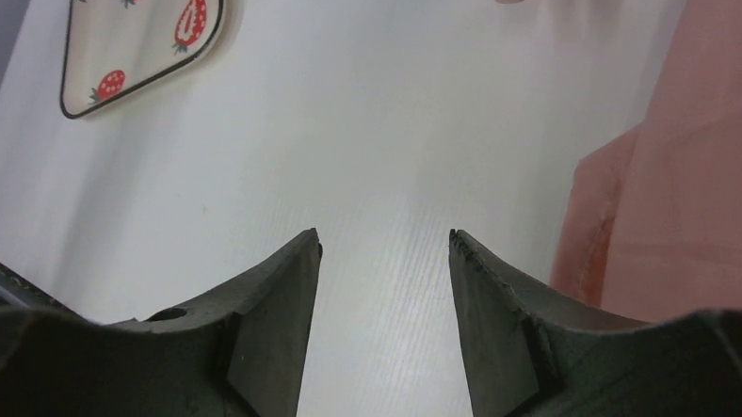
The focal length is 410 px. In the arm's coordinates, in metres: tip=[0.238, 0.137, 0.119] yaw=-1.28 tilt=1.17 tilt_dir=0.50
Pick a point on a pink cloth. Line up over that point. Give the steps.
Pink cloth: pixel (672, 247)
Going straight down, the gripper lands at: (464, 257)
Offset right in the image: about 0.099 m
Offset up in the image: about -0.001 m
Image right, in the arm's axes = (cos(yaw), sin(yaw)) = (cos(-1.28), sin(-1.28)) = (0.287, -0.958)
Image up, in the arm's axes = (-sin(yaw), cos(yaw)) = (0.958, 0.287)
Move = offset right * image right + offset up * image up = 0.099 * (0.287, -0.958) + (-0.001) * (0.958, 0.287) = (0.027, -0.095) m
Target = tip + move = (0.238, 0.137) + (0.027, -0.095) = (0.265, 0.042) m
Distance to move = sqrt(0.027^2 + (-0.095)^2) = 0.099 m
Lined up before the move (within 0.02 m)? 0.099 >= 0.02, so no
